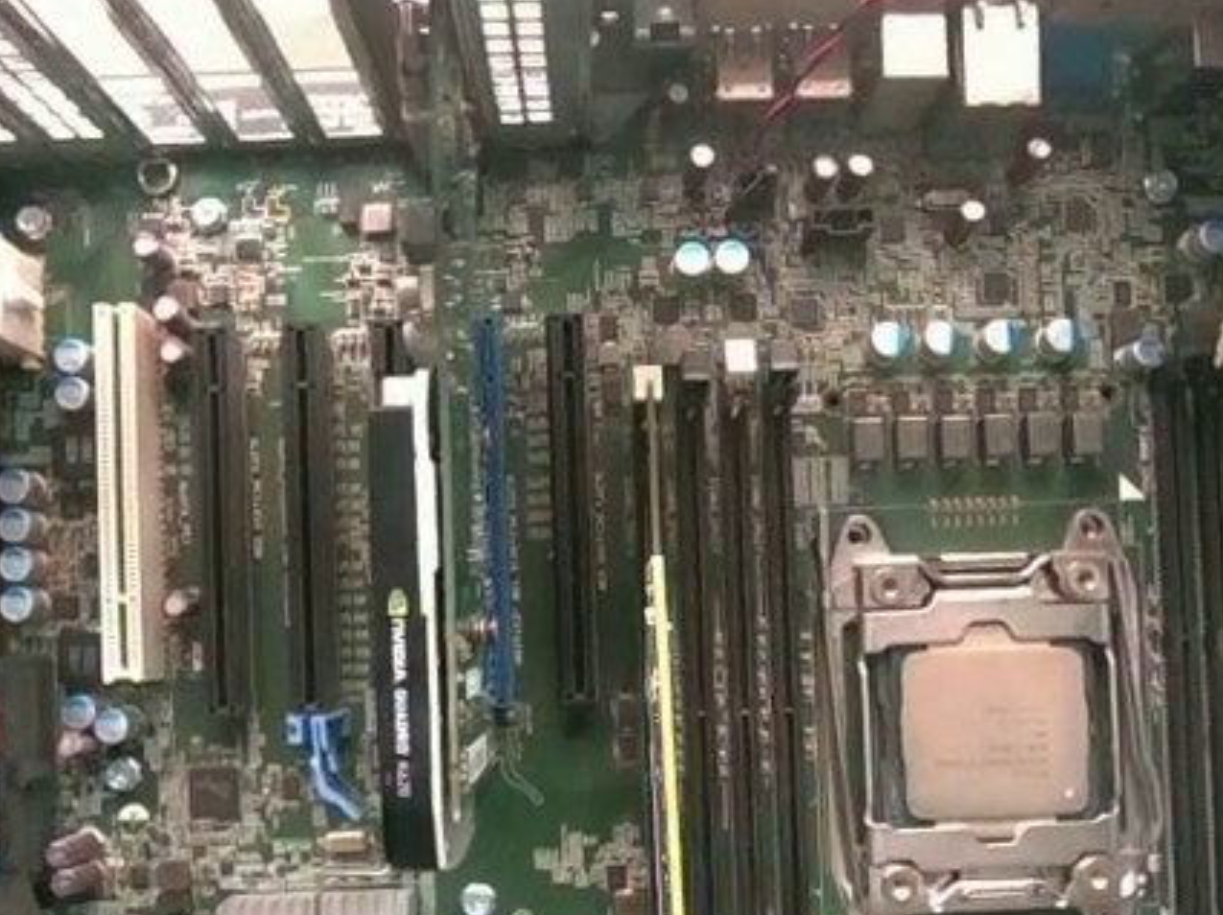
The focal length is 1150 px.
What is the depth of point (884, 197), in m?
0.272
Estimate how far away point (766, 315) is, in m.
0.273
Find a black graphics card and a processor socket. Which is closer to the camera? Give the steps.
Black graphics card: at (407, 620), depth ≈ 20.0 cm
Processor socket: at (991, 735), depth ≈ 26.4 cm
Comparison: 20.0 < 26.4
Answer: black graphics card
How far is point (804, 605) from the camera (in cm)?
27.2
